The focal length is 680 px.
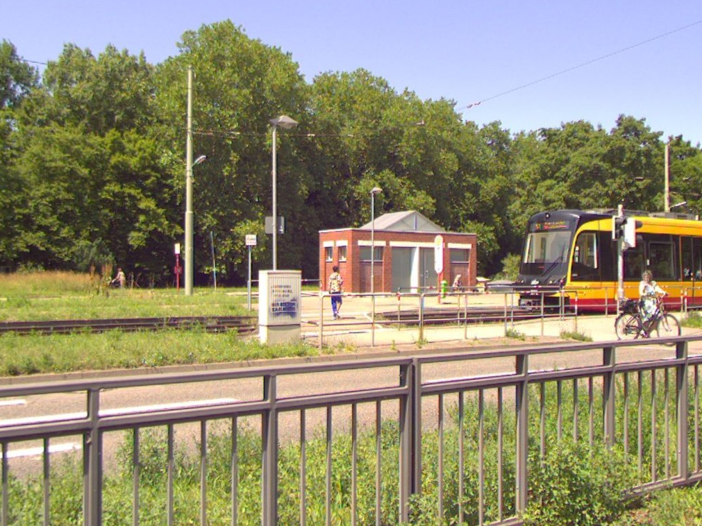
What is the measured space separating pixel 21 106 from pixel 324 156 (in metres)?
28.3

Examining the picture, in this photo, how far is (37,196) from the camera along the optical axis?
46.4m

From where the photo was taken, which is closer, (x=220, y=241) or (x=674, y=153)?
(x=220, y=241)

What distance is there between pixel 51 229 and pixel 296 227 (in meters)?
28.8

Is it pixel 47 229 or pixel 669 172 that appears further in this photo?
pixel 669 172

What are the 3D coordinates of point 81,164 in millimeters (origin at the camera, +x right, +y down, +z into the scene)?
(-19853, -6984, 48957)

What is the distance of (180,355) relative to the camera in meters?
11.1

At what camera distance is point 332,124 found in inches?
2694

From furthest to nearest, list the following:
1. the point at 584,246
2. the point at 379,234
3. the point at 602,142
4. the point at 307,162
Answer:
the point at 307,162, the point at 602,142, the point at 379,234, the point at 584,246

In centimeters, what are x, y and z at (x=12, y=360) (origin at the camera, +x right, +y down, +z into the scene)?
(-494, 137, 964)

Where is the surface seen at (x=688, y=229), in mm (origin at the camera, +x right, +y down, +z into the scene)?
(12182, -1170, 25849)

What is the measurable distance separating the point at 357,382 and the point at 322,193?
62201mm

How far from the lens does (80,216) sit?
4887 cm

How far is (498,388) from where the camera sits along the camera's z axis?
8890 millimetres

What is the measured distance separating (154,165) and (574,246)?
36582 millimetres

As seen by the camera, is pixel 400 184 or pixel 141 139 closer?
pixel 141 139

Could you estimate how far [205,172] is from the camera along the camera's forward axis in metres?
54.5

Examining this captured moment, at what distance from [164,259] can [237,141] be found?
12801mm

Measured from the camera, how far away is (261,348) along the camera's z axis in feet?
39.2

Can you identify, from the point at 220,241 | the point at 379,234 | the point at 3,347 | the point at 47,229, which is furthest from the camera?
the point at 220,241

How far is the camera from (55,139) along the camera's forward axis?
48.6 m

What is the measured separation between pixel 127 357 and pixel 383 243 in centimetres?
2537

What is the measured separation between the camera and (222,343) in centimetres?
1190
